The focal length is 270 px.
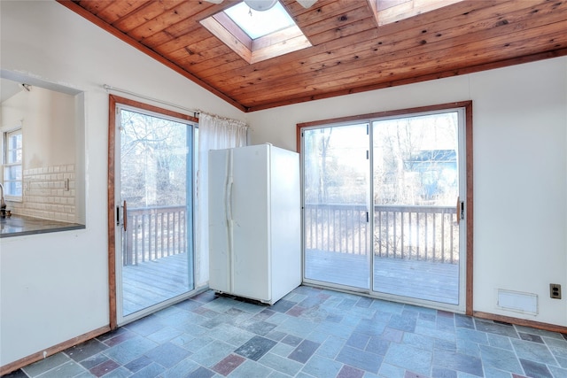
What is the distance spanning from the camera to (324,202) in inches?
129

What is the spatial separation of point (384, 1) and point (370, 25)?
0.63 ft

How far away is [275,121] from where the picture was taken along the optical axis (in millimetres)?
3537

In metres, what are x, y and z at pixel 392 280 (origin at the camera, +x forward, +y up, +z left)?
(2.96, -1.02, -1.22)

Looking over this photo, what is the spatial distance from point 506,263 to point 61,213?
4004mm

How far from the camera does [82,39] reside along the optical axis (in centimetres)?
211

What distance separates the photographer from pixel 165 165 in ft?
9.16

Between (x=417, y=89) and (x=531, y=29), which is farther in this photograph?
(x=417, y=89)

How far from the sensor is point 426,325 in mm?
2322

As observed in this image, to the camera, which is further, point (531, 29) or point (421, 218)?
point (421, 218)

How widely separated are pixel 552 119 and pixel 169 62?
3.50 metres

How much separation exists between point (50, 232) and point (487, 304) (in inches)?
145

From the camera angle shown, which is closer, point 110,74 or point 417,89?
point 110,74

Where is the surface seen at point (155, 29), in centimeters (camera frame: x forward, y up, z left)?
(227, 136, 110)

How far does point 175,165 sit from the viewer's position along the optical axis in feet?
9.53

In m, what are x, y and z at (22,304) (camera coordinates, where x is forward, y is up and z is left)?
(1.81, -0.79, 1.78)

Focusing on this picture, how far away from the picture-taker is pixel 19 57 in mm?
1793

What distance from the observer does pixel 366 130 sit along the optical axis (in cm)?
301

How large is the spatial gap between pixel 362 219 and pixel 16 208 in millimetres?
4081

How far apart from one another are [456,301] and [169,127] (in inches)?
134

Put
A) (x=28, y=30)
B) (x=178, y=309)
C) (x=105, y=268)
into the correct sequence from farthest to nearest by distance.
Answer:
1. (x=178, y=309)
2. (x=105, y=268)
3. (x=28, y=30)

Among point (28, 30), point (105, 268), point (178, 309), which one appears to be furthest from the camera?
point (178, 309)

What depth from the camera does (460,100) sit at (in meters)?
2.49
